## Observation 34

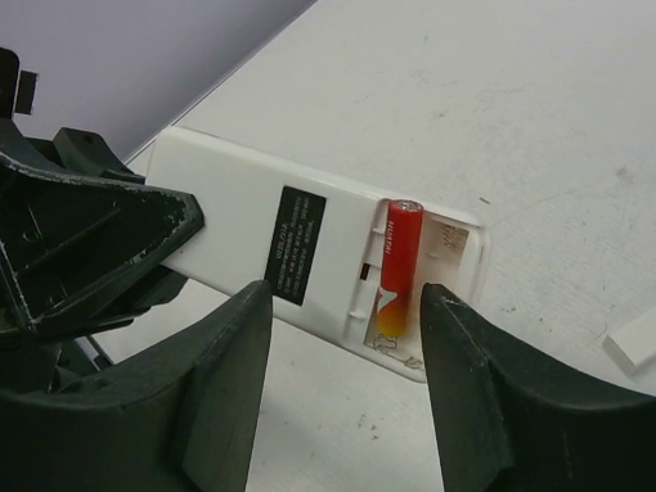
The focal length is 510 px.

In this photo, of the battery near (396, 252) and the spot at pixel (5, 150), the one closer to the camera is the battery near (396, 252).
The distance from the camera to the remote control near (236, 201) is 17.9 cm.
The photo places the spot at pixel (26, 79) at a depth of 26.5 cm.
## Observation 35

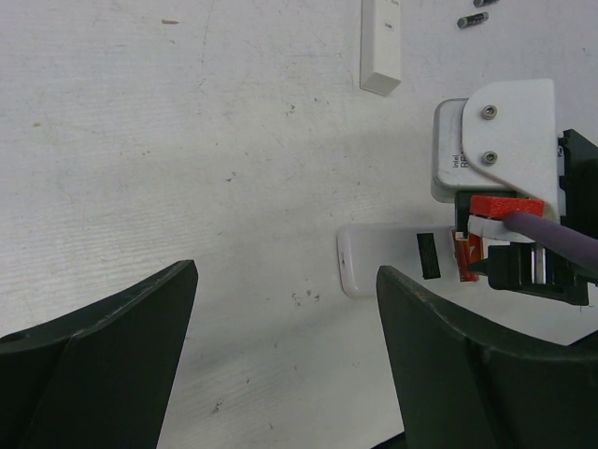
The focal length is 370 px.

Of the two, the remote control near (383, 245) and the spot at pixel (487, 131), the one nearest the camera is the spot at pixel (487, 131).
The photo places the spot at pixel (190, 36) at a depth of 28.2 cm.
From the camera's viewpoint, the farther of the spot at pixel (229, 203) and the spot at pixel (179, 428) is the spot at pixel (229, 203).
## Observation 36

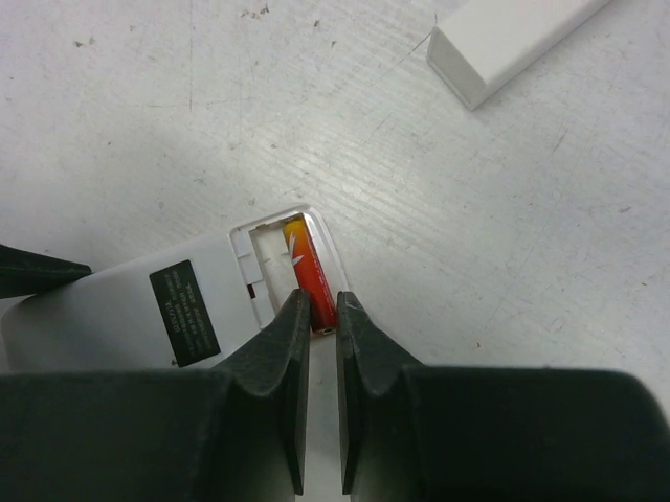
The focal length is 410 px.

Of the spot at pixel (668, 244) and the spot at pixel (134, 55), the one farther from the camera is the spot at pixel (134, 55).
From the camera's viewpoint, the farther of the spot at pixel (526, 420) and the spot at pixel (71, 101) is the spot at pixel (71, 101).
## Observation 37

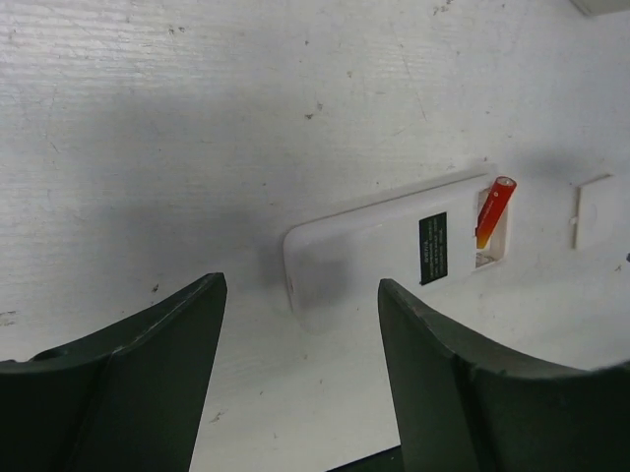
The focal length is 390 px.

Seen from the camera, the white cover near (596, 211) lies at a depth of 26.6 cm.
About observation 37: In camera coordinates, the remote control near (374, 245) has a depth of 18.0 cm.
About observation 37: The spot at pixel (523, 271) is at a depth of 25.8 cm.
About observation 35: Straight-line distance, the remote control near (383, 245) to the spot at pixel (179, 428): 18.6 cm.
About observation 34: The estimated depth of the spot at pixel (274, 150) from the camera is 58.2 cm.
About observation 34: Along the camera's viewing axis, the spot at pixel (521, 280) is 42.7 cm out.
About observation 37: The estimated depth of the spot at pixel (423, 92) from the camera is 18.4 cm.
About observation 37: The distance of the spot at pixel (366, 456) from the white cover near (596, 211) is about 23.0 cm.
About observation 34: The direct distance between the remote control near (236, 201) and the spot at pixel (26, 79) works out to 16.6 cm.
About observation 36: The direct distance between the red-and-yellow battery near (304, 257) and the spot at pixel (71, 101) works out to 12.8 cm.
